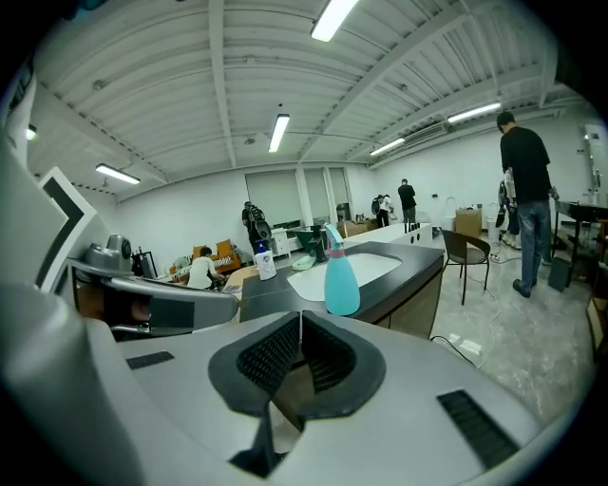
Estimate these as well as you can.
Pixel (386, 271) has a depth from the camera of 0.45 m.
Depth-wise, pixel (256, 177) exceeds pixel (211, 151) by 1.26 m.
The estimated depth of pixel (426, 285) from the camera is 0.42 m.
